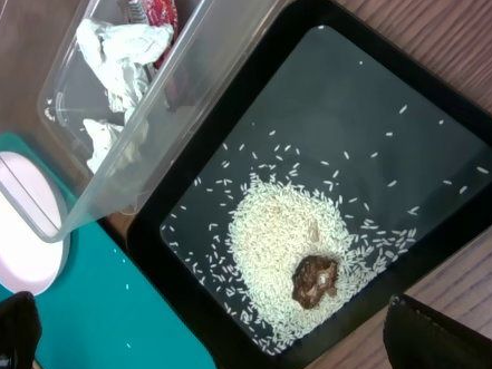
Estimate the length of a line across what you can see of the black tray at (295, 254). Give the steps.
Real size ~ 29.3 cm
Edge pixels: (219, 360), (428, 72)
Size in pixels = sqrt((428 - 219)**2 + (360 - 72)**2) = 356 px
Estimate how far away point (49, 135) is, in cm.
43.2
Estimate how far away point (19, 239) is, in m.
0.49
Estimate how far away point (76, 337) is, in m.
0.46
